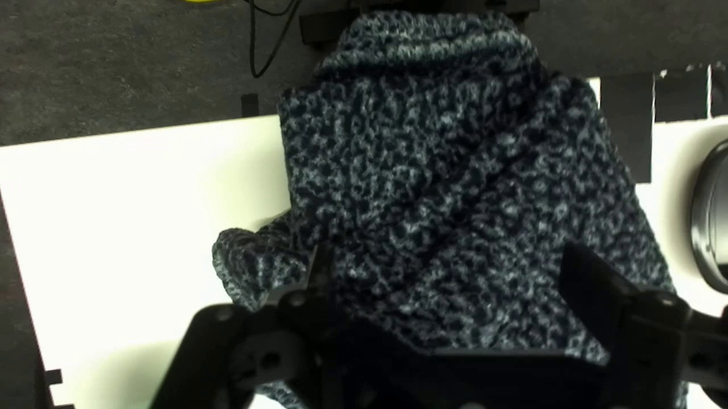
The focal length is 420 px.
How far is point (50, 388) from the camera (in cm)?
47.0
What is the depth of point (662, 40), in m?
1.12
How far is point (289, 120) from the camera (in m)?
0.31
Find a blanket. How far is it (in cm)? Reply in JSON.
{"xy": [443, 142], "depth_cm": 31.1}
